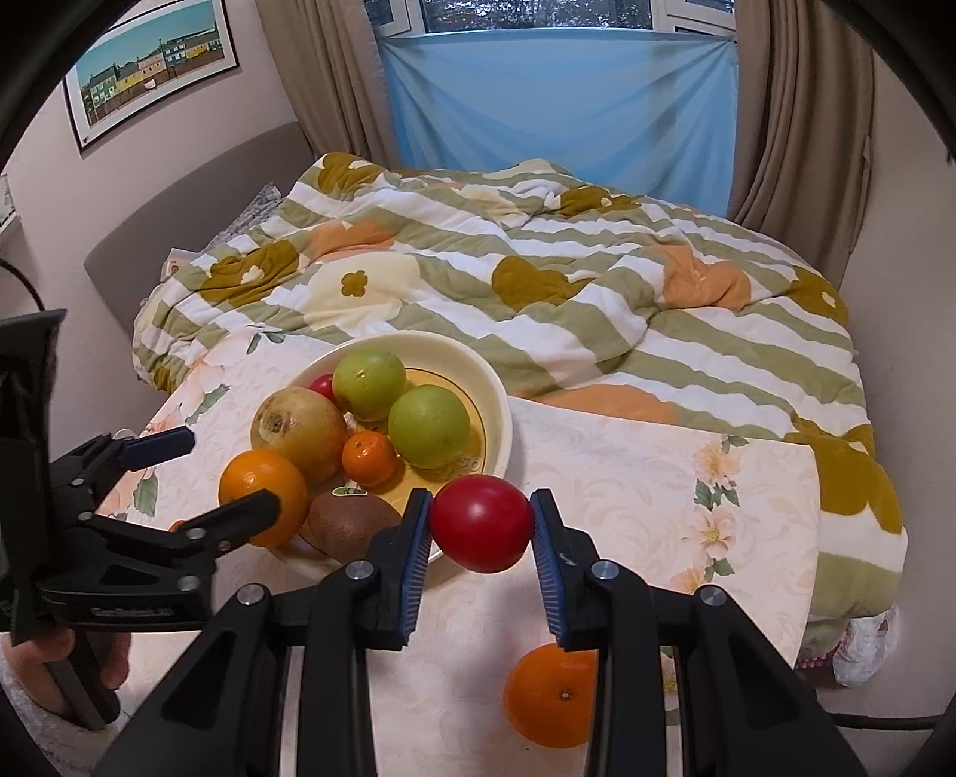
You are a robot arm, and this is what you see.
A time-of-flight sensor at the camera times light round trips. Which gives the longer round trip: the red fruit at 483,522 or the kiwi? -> the kiwi
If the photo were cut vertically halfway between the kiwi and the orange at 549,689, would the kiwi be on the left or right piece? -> left
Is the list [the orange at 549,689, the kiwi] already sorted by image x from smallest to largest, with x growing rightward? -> no
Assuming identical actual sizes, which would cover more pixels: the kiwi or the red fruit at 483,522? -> the red fruit
